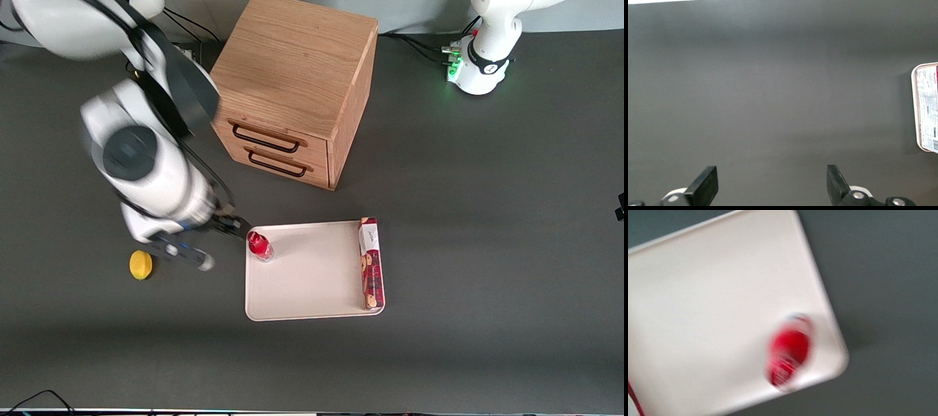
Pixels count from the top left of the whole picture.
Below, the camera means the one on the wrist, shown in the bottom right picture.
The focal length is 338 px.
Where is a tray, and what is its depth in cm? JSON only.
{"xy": [700, 313], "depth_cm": 48.0}
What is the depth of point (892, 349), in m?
0.497
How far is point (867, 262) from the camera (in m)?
0.475
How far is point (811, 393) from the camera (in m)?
0.505
